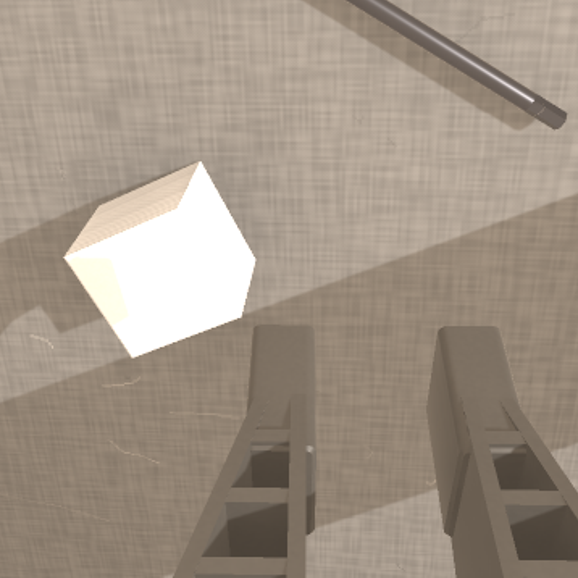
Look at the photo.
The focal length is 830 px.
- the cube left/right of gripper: left
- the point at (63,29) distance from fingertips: 142 mm
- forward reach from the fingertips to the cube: 78 mm
